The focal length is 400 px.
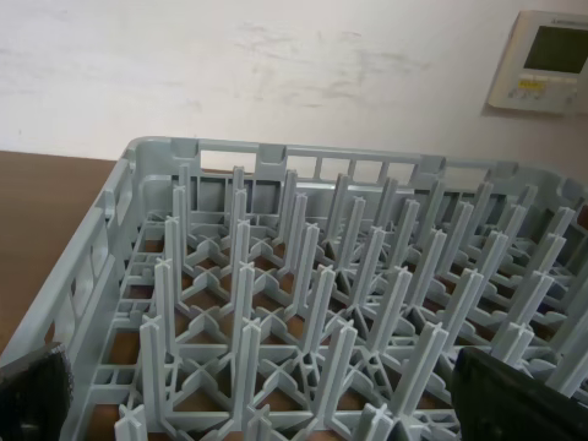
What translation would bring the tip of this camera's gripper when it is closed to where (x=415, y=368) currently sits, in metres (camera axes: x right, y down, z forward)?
(0.082, 0.055, 0.154)

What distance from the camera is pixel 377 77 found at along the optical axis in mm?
578

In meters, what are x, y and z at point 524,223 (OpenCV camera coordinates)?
(0.285, 0.004, 0.517)

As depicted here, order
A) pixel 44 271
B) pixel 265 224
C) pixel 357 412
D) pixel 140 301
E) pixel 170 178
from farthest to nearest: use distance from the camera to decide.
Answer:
1. pixel 265 224
2. pixel 170 178
3. pixel 44 271
4. pixel 140 301
5. pixel 357 412

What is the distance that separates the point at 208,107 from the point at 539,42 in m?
0.472

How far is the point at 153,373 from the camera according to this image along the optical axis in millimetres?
216

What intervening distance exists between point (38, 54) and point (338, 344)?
1.836 feet

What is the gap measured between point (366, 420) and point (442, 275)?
0.216 metres

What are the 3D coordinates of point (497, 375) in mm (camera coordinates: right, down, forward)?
(40, 31, 82)

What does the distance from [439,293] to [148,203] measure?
31.5cm

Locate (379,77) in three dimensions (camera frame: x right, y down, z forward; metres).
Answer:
(0.120, -0.204, 0.578)

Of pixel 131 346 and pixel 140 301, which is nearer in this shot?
pixel 131 346

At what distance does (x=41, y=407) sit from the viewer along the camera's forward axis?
3.09 inches

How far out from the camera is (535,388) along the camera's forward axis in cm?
7.5

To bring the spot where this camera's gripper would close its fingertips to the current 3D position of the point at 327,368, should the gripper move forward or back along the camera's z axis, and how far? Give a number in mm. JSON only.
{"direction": "forward", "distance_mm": 148}

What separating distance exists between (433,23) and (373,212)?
284mm

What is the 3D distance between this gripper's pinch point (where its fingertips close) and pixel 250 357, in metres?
0.136

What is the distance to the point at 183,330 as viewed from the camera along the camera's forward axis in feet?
0.997

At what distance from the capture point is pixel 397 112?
1.988ft

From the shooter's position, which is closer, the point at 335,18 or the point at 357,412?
the point at 357,412

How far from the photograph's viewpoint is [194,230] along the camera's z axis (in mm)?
427

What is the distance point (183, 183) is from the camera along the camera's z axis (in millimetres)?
432

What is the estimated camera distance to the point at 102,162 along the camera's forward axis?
587 mm

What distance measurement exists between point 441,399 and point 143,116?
51.3cm

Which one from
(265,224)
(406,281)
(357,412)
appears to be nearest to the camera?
(357,412)

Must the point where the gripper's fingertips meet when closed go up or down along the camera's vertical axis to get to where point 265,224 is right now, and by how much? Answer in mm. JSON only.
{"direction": "up", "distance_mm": 30}

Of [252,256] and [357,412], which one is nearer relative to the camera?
[357,412]
